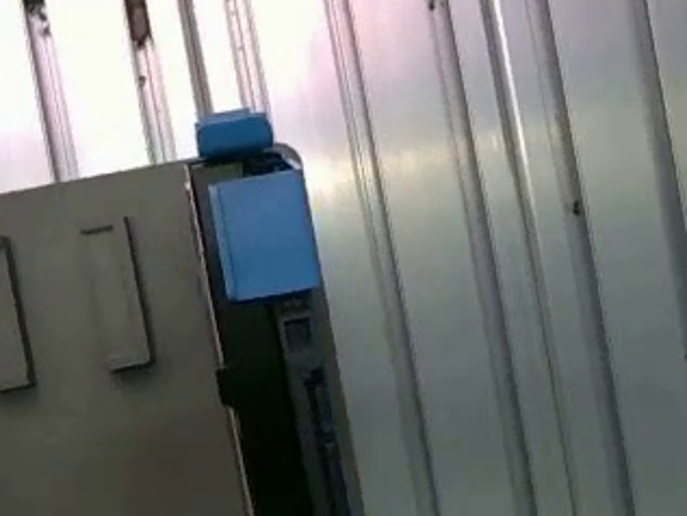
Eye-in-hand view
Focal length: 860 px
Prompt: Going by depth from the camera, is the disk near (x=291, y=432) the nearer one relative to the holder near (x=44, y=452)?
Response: yes

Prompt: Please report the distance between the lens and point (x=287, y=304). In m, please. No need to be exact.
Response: 0.19 m

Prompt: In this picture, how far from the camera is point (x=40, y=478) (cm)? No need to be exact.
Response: 32 cm

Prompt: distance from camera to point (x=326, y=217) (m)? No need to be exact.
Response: 0.35 m

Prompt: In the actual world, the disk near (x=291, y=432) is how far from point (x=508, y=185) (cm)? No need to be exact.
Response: 20 cm

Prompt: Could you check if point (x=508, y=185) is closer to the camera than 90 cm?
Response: yes

